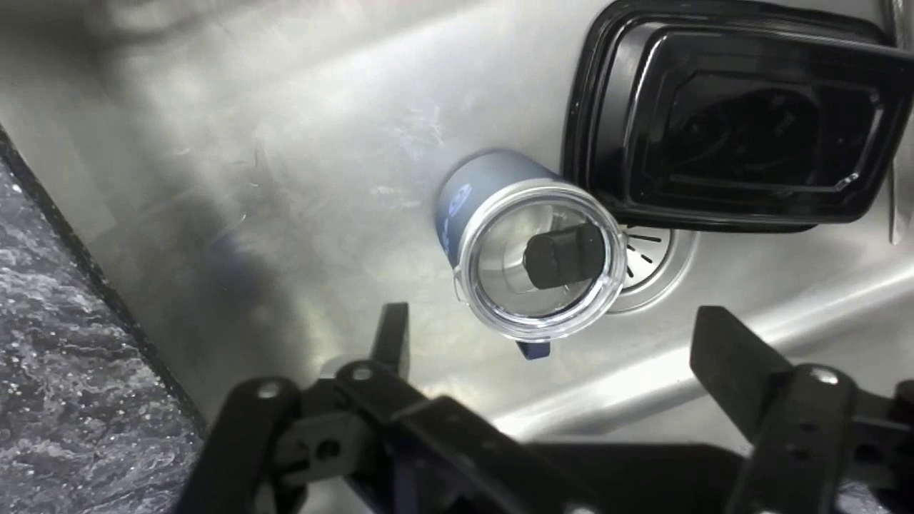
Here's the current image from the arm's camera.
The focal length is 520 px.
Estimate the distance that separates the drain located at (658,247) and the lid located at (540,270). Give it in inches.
6.4 in
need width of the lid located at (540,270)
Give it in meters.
0.092 m
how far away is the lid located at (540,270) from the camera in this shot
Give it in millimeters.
302 mm
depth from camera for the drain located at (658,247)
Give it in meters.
0.417 m
